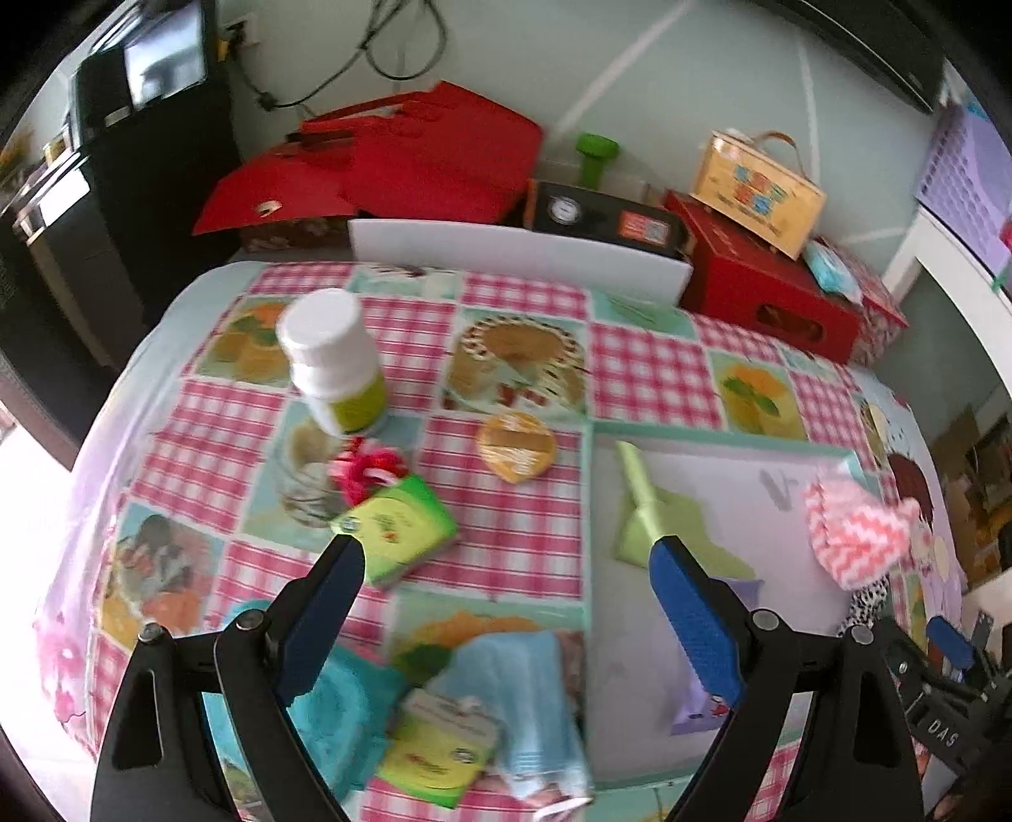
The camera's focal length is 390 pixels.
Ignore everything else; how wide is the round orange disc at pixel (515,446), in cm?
5.4 centimetres

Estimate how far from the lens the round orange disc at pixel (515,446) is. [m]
0.256 metres

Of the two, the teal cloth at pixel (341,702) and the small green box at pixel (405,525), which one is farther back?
the small green box

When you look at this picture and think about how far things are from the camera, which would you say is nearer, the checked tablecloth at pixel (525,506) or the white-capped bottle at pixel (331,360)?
the white-capped bottle

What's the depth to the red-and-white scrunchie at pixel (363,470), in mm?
234 millimetres

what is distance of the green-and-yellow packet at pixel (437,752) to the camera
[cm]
13.2 centimetres

